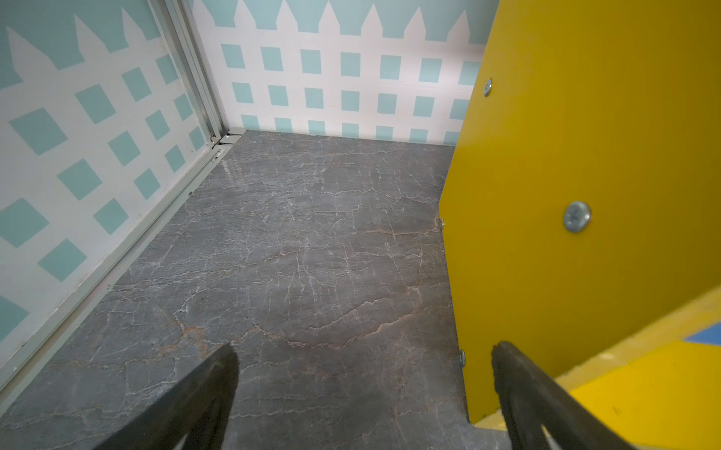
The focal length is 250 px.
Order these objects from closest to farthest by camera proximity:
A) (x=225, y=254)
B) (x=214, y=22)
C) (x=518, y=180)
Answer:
1. (x=518, y=180)
2. (x=225, y=254)
3. (x=214, y=22)

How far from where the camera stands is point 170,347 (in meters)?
0.18

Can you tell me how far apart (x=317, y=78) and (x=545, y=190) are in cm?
37.6

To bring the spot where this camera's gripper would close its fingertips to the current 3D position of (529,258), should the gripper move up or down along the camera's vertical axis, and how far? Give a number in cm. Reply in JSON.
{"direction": "up", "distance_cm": 3.3}

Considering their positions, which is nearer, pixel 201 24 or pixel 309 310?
pixel 309 310

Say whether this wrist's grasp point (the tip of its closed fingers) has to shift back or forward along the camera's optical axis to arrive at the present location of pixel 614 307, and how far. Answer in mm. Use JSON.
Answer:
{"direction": "back", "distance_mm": 22}

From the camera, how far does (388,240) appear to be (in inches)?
10.31

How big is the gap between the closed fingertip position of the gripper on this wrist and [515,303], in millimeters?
79

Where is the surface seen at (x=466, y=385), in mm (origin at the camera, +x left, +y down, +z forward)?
(-69, 107, 171)

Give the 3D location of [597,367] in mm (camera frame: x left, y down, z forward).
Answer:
(-76, 46, 82)

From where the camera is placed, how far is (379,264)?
0.790 feet

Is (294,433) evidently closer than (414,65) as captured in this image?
Yes

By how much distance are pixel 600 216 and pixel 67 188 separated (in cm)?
41.2

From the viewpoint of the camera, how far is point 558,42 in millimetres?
110

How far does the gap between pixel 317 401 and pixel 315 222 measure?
0.512ft

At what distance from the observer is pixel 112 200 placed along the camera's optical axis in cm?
29.7

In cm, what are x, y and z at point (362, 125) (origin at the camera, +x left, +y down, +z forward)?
(0.3, -15.0, 43.4)

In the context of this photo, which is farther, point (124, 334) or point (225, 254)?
point (225, 254)

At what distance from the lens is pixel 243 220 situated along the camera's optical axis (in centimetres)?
27.3

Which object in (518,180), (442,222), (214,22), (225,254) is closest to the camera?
(518,180)

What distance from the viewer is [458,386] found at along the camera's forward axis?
17.4 cm

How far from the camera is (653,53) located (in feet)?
0.23

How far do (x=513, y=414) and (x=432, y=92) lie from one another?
0.40 m

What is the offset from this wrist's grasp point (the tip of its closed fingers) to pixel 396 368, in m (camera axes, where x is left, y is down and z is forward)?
(-0.023, 0.050, 0.085)

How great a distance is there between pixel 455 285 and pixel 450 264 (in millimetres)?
25

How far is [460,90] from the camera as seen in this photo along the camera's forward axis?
38.8 cm

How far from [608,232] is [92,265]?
42.8 centimetres
